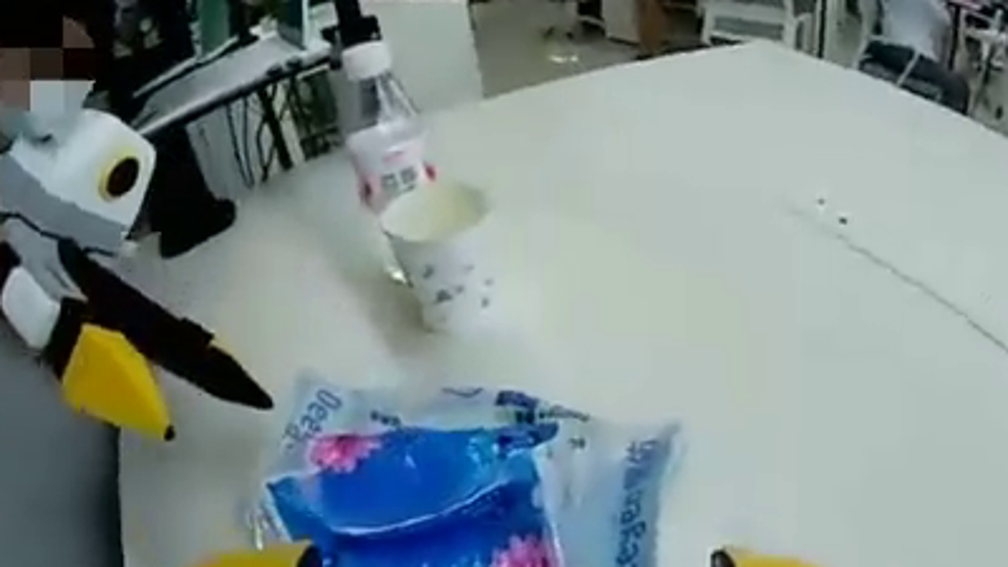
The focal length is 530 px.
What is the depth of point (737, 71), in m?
0.756
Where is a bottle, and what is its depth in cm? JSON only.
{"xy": [386, 142], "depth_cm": 33.1}
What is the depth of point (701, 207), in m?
0.439
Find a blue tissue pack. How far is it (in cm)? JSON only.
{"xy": [469, 512], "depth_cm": 21.1}
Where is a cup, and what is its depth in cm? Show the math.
Position in the image: (447, 298)
Endpoints: (421, 185), (480, 319)
Size in pixels = √((480 − 421)² + (319 − 185)²) = 146 px
Physical size ≈ 9.8 cm
Distance from the camera = focal length × physical size ÷ size in pixels = 530 × 9.8 ÷ 146 = 35.6 cm
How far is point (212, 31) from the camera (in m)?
1.127
